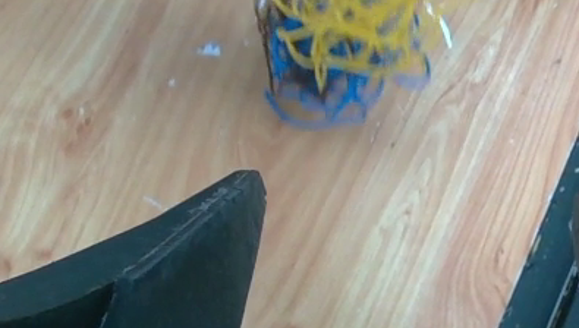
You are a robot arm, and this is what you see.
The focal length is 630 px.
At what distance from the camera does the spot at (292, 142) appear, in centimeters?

38.0 centimeters

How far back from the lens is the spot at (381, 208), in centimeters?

37.9 centimeters

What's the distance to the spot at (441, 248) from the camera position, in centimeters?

37.8 centimeters

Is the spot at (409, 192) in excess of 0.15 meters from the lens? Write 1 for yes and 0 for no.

1

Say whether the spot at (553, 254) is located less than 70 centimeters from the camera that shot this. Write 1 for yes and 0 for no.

1

